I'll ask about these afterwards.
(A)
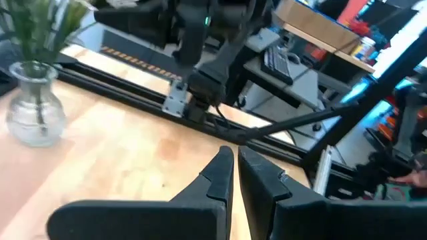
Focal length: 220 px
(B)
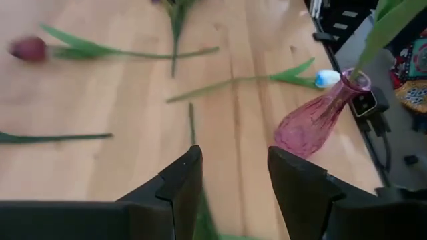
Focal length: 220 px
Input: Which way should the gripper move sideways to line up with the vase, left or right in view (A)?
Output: Left.
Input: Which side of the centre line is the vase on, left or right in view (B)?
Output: Right.
